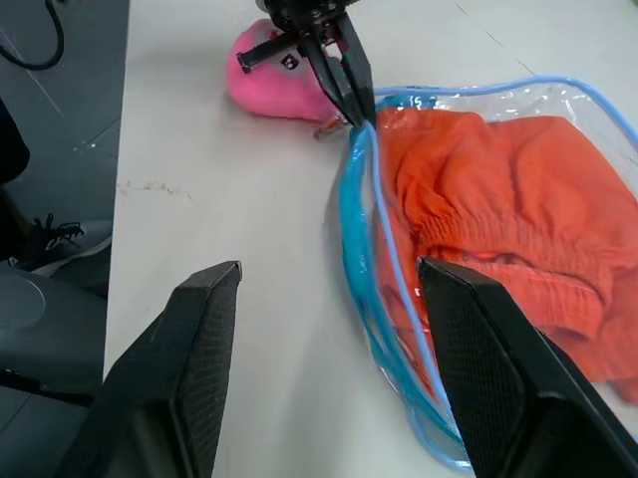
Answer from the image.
- Nearer to camera: the spot at [520, 320], or the spot at [137, 308]?
[A] the spot at [520, 320]
[B] the spot at [137, 308]
- A
- How far apart are the spot at [218, 304] and the spot at [520, 320] in real space, point to point?
[A] 0.056 m
[B] 0.033 m
- A
- What is the depth value of the spot at [423, 142]?
[A] 1.208 m
[B] 0.270 m
[C] 2.552 m
[D] 0.571 m
- B
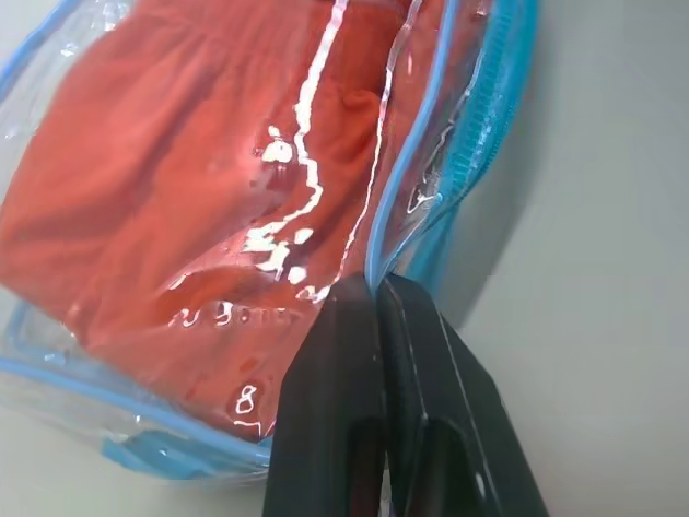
- Nearer to camera: the spot at [392, 505], or the spot at [409, 192]?
[A] the spot at [392, 505]
[B] the spot at [409, 192]
- A
- How far apart are the spot at [326, 251] and the spot at [409, 192] in real space, point to point?
[A] 0.022 m
[B] 0.065 m
[C] 0.038 m
[D] 0.112 m
- C
- What is the depth value of the spot at [294, 91]?
[A] 0.151 m
[B] 0.309 m
[C] 0.074 m
[D] 0.631 m
- A
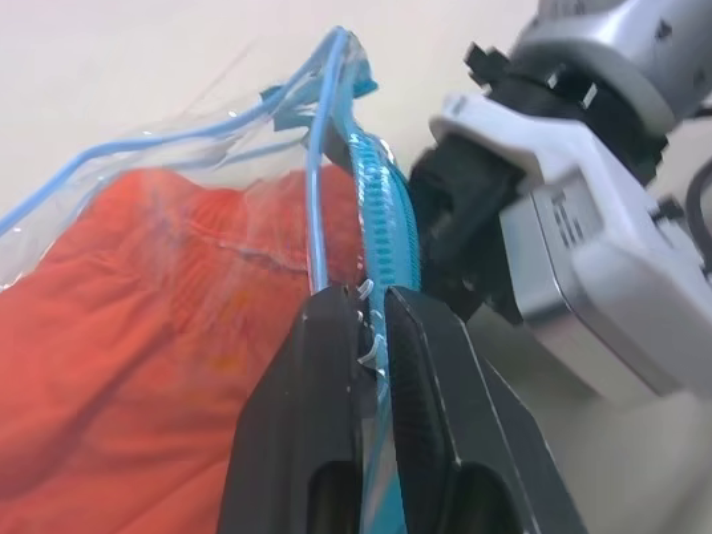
- Nearer to camera: the spot at [150, 347], or the spot at [664, 267]?
[A] the spot at [664, 267]
[B] the spot at [150, 347]
- A
- How far apart are the spot at [553, 130] and the spot at [664, 267] in real space, point to point?
[A] 0.029 m
[B] 0.047 m
[C] 0.124 m
[D] 0.076 m
- B
- What is the depth value of the spot at [181, 318]?
[A] 0.102 m
[B] 0.440 m
[C] 0.270 m
[D] 0.166 m
- D
